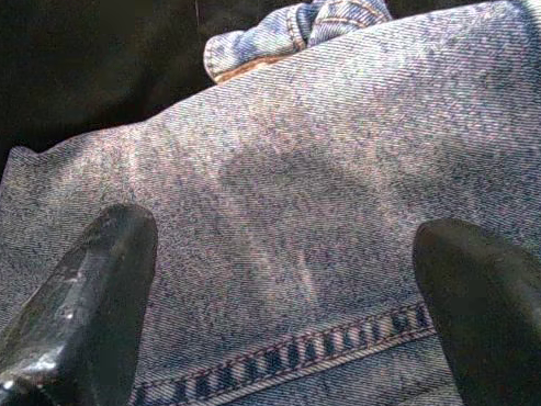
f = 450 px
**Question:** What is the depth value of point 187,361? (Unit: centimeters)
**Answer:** around 12.5 cm

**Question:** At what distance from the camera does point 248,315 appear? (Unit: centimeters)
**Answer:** around 12.1 cm

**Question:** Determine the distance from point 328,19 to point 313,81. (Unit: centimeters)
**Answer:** around 1.5 cm

